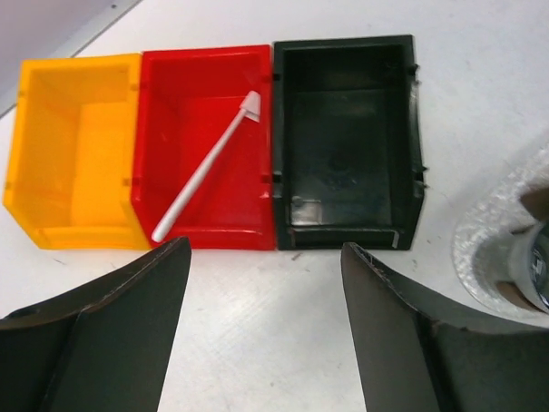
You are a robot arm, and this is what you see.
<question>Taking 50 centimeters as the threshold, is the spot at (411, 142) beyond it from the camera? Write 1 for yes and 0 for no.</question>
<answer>0</answer>
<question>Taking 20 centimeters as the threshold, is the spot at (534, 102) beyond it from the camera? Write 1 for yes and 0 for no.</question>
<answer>1</answer>
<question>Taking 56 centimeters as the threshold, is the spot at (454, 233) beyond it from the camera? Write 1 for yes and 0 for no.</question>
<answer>0</answer>
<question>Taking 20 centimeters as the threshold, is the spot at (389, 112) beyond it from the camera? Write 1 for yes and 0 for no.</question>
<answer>1</answer>
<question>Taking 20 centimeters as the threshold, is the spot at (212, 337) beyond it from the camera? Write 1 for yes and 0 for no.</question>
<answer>1</answer>
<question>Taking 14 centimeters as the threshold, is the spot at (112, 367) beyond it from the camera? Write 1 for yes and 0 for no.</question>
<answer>0</answer>
